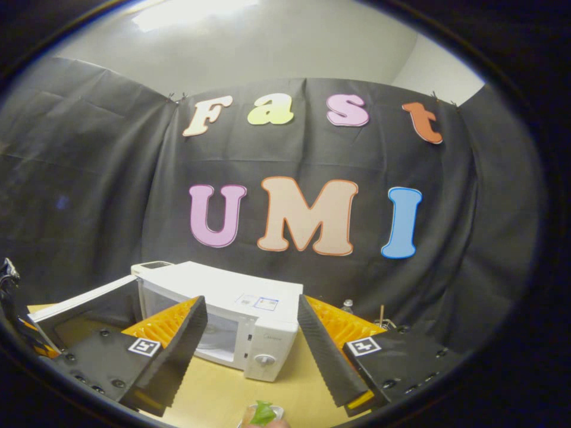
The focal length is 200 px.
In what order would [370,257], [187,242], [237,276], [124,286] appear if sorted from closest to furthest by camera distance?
[124,286]
[237,276]
[370,257]
[187,242]

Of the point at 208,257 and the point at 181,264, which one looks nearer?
the point at 181,264

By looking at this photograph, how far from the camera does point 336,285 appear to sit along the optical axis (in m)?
0.702

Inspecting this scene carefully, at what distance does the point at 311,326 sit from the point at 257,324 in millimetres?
243

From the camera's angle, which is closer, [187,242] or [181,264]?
[181,264]

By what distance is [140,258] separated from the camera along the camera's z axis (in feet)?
2.681

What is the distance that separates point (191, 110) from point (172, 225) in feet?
2.621

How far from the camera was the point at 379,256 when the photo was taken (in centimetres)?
68.4

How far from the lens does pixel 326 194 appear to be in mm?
732

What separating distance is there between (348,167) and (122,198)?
3.608ft

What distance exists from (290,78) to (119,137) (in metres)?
1.016

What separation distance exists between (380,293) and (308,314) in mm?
740

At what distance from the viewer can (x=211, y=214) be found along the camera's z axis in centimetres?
80.5

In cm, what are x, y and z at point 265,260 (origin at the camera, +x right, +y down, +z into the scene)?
(-7.8, 21.6, 75.2)

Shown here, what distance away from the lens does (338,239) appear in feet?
2.338

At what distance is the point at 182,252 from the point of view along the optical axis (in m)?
0.818

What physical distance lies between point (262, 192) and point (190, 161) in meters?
0.444

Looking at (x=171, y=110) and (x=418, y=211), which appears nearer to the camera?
(x=418, y=211)

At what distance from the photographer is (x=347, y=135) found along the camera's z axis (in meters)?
0.737

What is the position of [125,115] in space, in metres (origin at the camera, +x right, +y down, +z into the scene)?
(-0.861, -0.663, 0.640)

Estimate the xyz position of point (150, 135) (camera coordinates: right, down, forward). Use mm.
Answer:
(-771, -547, 821)

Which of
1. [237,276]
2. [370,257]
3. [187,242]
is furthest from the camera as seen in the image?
[187,242]

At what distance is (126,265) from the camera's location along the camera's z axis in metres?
0.731
